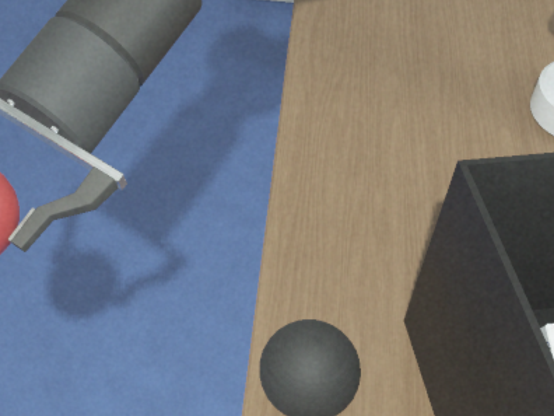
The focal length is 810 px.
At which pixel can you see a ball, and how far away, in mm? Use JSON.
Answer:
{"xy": [309, 370], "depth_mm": 504}

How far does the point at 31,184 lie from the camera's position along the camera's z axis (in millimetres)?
1524

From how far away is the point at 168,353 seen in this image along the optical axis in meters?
1.305

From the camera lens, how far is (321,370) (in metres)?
0.504

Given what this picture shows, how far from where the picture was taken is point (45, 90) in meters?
0.455

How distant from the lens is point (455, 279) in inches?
19.67

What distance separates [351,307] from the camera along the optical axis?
0.612 m

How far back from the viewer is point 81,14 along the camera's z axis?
47.3 centimetres
